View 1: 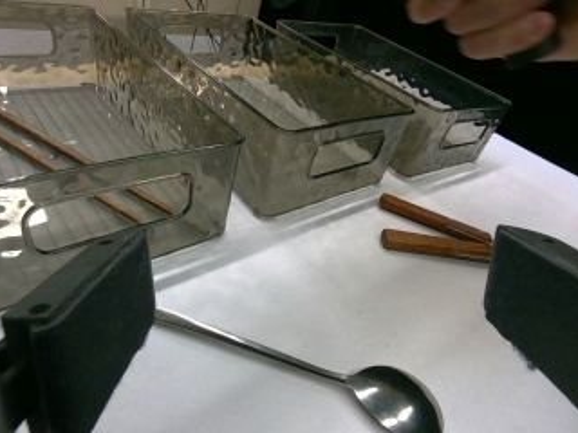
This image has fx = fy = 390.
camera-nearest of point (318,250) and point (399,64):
point (318,250)
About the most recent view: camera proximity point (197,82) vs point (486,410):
point (486,410)
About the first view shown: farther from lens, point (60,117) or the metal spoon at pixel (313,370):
point (60,117)
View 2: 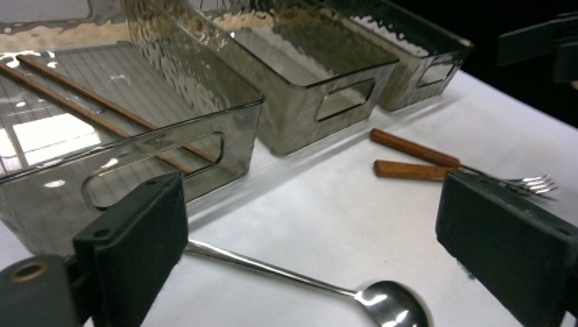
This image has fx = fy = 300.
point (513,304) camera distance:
3 inches
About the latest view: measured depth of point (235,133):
8 inches
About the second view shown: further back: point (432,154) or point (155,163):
point (432,154)
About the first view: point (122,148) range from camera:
13 inches
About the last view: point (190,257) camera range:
7 inches
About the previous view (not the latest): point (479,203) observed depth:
16 inches
